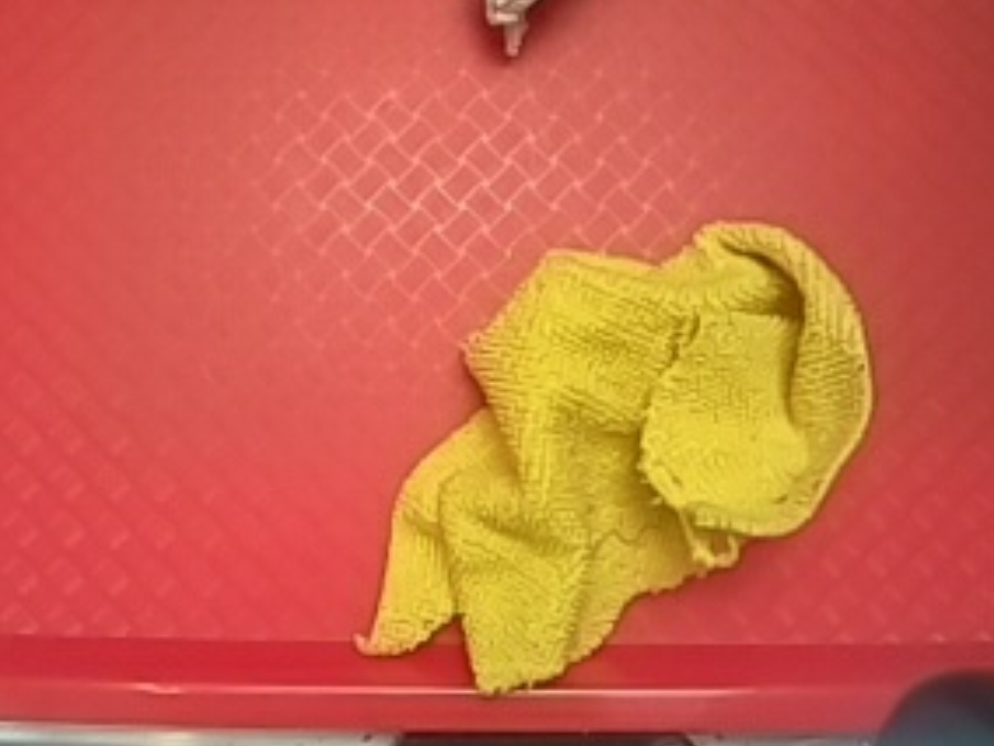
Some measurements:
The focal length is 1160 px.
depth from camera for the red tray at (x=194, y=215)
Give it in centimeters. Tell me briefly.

The red tray at (x=194, y=215) has a depth from the camera of 28.7 cm.

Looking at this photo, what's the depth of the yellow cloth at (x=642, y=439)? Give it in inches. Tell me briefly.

Seen from the camera, the yellow cloth at (x=642, y=439) lies at a depth of 10.1 in.

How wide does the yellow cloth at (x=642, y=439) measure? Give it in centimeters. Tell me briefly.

A grasp on the yellow cloth at (x=642, y=439) requires a jaw opening of about 7.6 cm.

